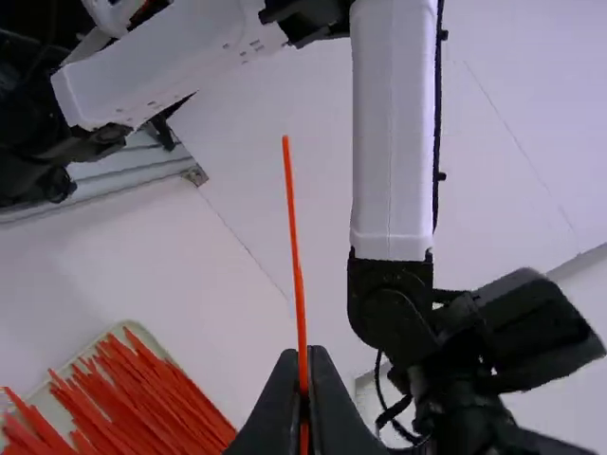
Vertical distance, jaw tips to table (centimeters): 32.7
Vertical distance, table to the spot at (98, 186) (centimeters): 3.4
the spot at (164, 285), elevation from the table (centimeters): 0.0
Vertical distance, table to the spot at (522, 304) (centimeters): 39.1
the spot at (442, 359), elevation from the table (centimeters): 32.6
